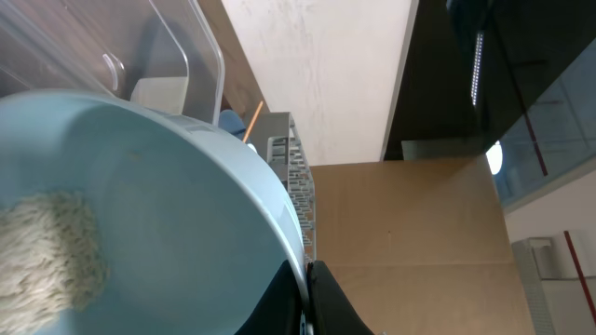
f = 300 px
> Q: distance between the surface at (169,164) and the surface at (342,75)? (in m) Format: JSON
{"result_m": 0.710}
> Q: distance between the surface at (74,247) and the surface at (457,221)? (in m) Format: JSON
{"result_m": 1.214}
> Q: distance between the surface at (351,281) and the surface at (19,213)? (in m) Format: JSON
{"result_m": 1.108}
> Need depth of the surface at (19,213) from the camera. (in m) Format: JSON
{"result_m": 0.101}
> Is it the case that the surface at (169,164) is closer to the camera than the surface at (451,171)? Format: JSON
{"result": true}
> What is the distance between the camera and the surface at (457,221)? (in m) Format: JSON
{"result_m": 1.114}
